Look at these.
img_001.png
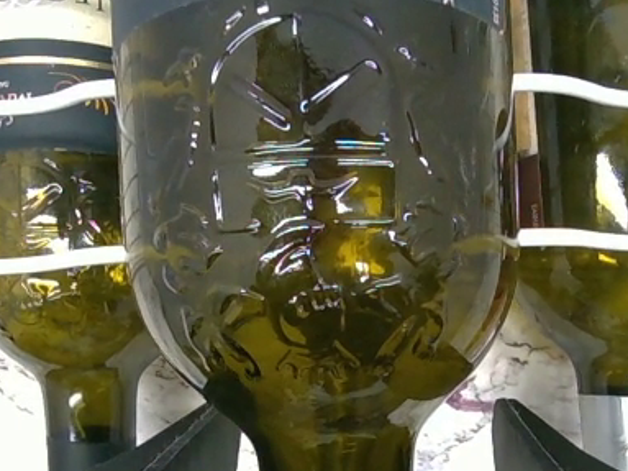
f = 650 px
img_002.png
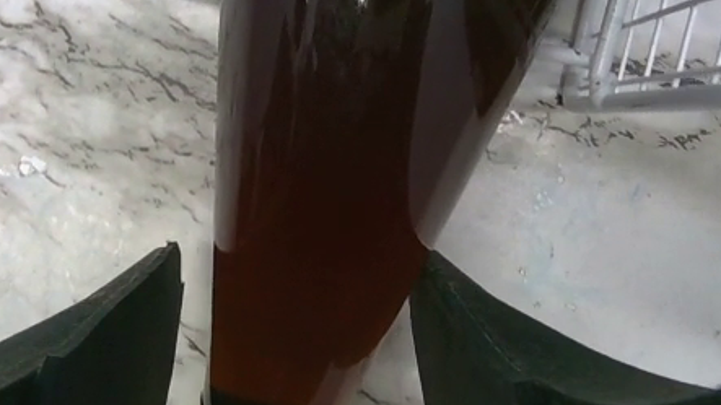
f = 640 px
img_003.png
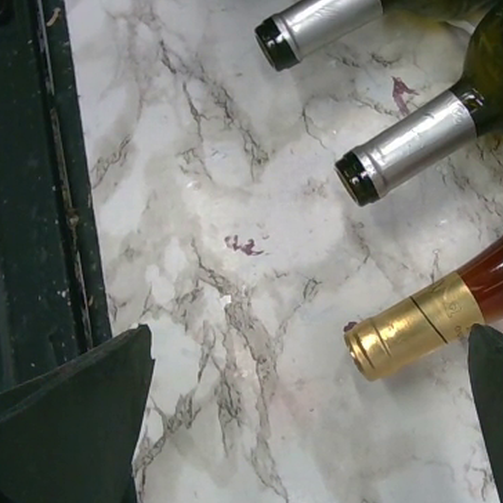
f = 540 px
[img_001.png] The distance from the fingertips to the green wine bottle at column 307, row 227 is 6.5 cm.
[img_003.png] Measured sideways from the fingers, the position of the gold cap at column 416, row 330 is 4.7 cm to the right.
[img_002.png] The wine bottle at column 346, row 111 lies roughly 5.9 cm from the fingertips.
